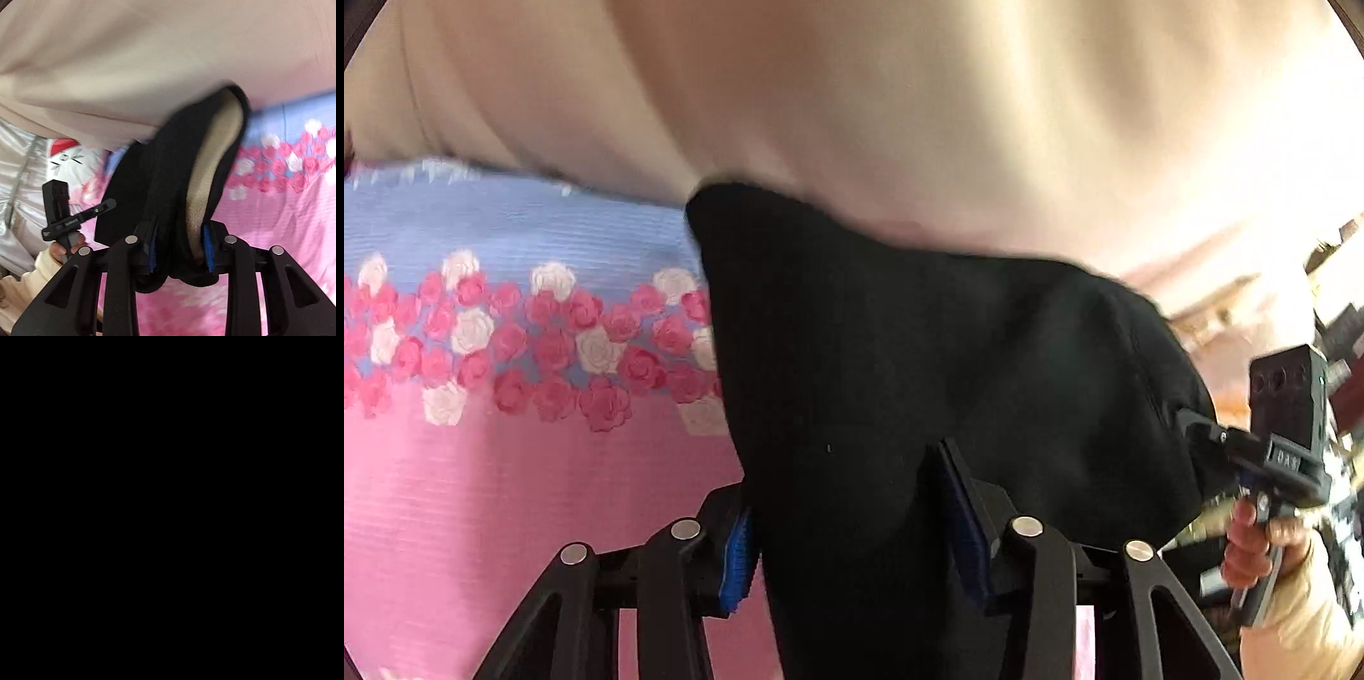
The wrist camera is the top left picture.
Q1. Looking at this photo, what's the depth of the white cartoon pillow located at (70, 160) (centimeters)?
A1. 67.3

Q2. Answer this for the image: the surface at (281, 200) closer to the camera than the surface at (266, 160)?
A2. yes

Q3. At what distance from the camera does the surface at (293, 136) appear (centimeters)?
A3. 25.5

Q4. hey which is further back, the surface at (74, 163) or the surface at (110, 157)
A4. surface at (110, 157)

